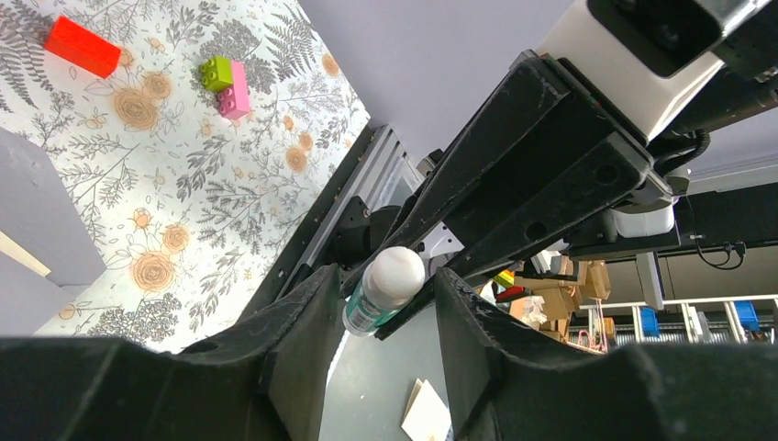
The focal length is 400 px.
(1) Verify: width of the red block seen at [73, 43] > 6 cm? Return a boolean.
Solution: False
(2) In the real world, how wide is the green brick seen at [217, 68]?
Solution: That'd be about 3.7 cm.
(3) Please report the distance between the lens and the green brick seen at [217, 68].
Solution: Somewhere near 46.8 cm.
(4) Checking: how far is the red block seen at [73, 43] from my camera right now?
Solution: 35.4 cm.
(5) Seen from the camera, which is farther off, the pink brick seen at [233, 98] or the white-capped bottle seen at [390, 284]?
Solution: The pink brick is further away.
